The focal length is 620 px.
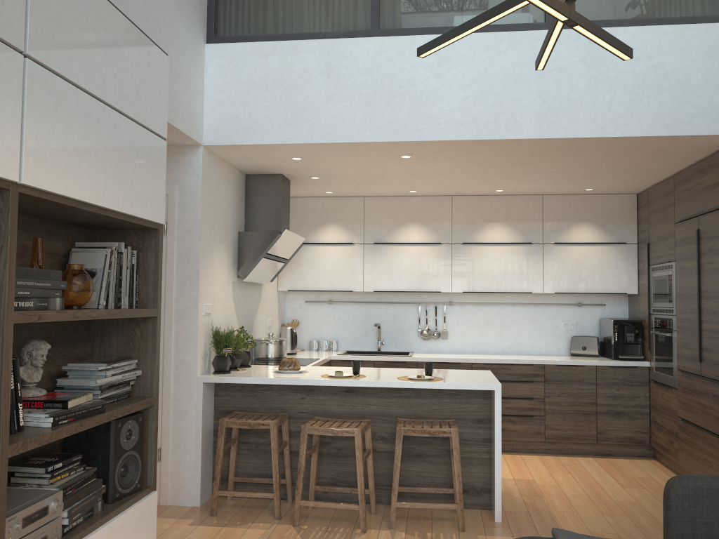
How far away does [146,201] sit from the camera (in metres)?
2.65

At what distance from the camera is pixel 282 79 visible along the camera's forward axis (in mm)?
4167

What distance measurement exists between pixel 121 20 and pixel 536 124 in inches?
101

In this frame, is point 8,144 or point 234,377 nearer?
point 8,144

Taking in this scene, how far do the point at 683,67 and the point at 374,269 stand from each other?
3.18 meters

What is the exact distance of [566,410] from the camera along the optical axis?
18.3 ft

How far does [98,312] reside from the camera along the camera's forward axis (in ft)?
7.57

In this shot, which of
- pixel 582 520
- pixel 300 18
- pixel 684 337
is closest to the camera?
pixel 582 520

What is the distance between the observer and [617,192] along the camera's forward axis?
582 cm

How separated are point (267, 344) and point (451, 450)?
1.89 m

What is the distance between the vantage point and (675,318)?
4.93m

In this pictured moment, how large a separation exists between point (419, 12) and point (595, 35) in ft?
9.53

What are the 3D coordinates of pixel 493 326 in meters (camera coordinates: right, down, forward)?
(1.35, 0.58, 6.26)

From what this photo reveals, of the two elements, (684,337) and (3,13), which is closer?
(3,13)

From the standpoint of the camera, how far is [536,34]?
3981 mm

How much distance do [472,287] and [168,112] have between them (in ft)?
11.1

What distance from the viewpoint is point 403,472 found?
415 centimetres

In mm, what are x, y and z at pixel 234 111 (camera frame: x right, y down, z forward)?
(-840, -1067, 4196)

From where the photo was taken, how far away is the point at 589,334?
6149 mm

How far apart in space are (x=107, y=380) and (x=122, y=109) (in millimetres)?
1076

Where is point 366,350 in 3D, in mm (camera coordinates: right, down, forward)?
(69, 834, 6407)

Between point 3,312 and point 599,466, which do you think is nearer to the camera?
point 3,312

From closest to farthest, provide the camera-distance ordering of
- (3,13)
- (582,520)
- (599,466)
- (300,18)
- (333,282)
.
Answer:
(3,13) → (582,520) → (300,18) → (599,466) → (333,282)
